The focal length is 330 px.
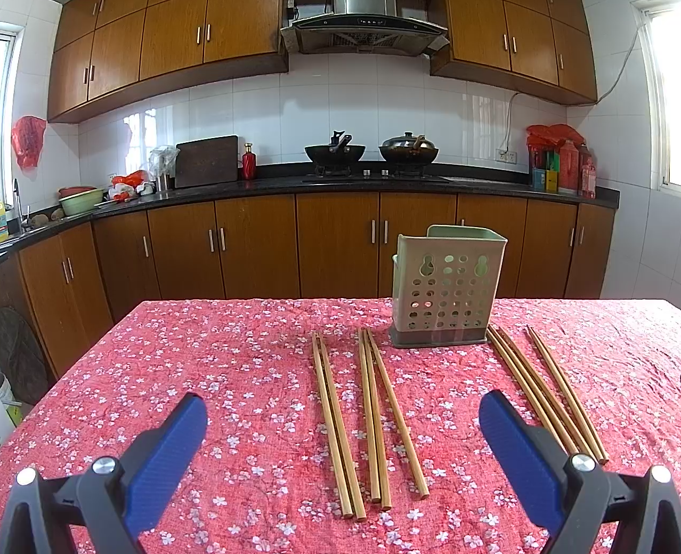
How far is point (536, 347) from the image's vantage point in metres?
0.389

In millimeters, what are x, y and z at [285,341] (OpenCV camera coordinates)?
(-73, 85, 424)

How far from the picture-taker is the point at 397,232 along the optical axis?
5.016 feet

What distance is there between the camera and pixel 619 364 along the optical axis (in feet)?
1.065

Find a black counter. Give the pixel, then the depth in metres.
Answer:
[347, 186], 1.449 metres

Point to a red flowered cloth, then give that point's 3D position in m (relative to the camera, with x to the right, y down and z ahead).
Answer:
(219, 384), at (-0.136, 0.117, 0.334)

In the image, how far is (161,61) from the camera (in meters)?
1.329

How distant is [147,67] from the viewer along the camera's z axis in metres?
1.329

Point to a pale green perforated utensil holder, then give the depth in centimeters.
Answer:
(448, 288), 37.9 centimeters

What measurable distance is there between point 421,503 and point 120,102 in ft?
8.125

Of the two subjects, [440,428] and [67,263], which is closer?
[440,428]

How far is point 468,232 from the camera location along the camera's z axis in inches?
16.00

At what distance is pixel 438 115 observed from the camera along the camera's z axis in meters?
1.872

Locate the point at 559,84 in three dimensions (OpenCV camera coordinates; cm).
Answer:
(135.9, -125.6, 145.3)

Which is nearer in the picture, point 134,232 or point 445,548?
point 445,548

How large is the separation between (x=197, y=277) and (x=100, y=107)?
145.9cm

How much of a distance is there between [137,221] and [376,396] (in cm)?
159.6

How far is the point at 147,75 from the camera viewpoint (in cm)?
134.8

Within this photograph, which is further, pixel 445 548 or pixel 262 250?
pixel 262 250

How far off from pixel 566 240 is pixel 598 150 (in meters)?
0.811
